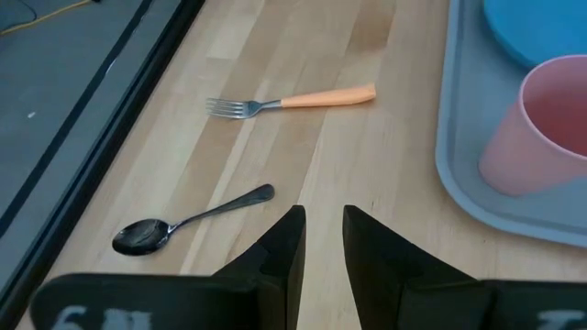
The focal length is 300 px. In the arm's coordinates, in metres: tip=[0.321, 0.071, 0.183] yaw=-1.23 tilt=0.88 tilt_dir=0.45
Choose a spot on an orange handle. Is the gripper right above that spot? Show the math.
Orange handle: at (347, 96)
Going straight down, the gripper lands at: (334, 290)
Error right in the picture ≈ 0.029 m
Error up in the picture ≈ 0.208 m
Picture right, in the arm's axes = (cos(yaw), sin(yaw)) = (cos(-1.23), sin(-1.23)) = (0.334, -0.942)
Picture up, in the arm's axes = (-sin(yaw), cos(yaw)) = (0.942, 0.334)
Move = error right × picture right + error up × picture up = 0.029 × (0.334, -0.942) + 0.208 × (0.942, 0.334) = (0.206, 0.042) m
Goal = tip + move = (0.321, 0.071) + (0.206, 0.042) = (0.527, 0.113) m
Distance to move = √(0.206² + 0.042²) = 0.210 m
Lined up (within 0.02 m)? 0.210 ≥ 0.02, so no
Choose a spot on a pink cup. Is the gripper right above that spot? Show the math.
Pink cup: at (535, 155)
Going straight down, the gripper lands at: (334, 290)
Error right in the picture ≈ 0.147 m
Error up in the picture ≈ 0.072 m
Picture right, in the arm's axes = (cos(yaw), sin(yaw)) = (cos(-1.23), sin(-1.23)) = (0.334, -0.942)
Picture up, in the arm's axes = (-sin(yaw), cos(yaw)) = (0.942, 0.334)
Move = error right × picture right + error up × picture up = 0.147 × (0.334, -0.942) + 0.072 × (0.942, 0.334) = (0.117, -0.114) m
Goal = tip + move = (0.321, 0.071) + (0.117, -0.114) = (0.438, -0.043) m
Distance to move = √(0.117² + (-0.114)²) = 0.163 m
Lined up (within 0.02 m)? 0.163 ≥ 0.02, so no
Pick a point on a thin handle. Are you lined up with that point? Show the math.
Thin handle: at (263, 192)
Going straight down, the gripper lands at: (334, 290)
Error right in the picture ≈ -0.070 m
Error up in the picture ≈ 0.100 m
Picture right, in the arm's axes = (cos(yaw), sin(yaw)) = (cos(-1.23), sin(-1.23)) = (0.334, -0.942)
Picture up, in the arm's axes = (-sin(yaw), cos(yaw)) = (0.942, 0.334)
Move = error right × picture right + error up × picture up = -0.070 × (0.334, -0.942) + 0.100 × (0.942, 0.334) = (0.071, 0.099) m
Goal = tip + move = (0.321, 0.071) + (0.071, 0.099) = (0.392, 0.170) m
Distance to move = √(0.071² + 0.099²) = 0.122 m
Lined up (within 0.02 m)? 0.122 ≥ 0.02, so no
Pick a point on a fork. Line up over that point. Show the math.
Fork: at (231, 109)
Going straight down, the gripper lands at: (334, 290)
Error right in the picture ≈ -0.116 m
Error up in the picture ≈ 0.215 m
Picture right, in the arm's axes = (cos(yaw), sin(yaw)) = (cos(-1.23), sin(-1.23)) = (0.334, -0.942)
Picture up, in the arm's axes = (-sin(yaw), cos(yaw)) = (0.942, 0.334)
Move = error right × picture right + error up × picture up = -0.116 × (0.334, -0.942) + 0.215 × (0.942, 0.334) = (0.164, 0.181) m
Goal = tip + move = (0.321, 0.071) + (0.164, 0.181) = (0.485, 0.252) m
Distance to move = √(0.164² + 0.181²) = 0.244 m
Lined up before the move (within 0.02 m)? 0.244 ≥ 0.02, so no
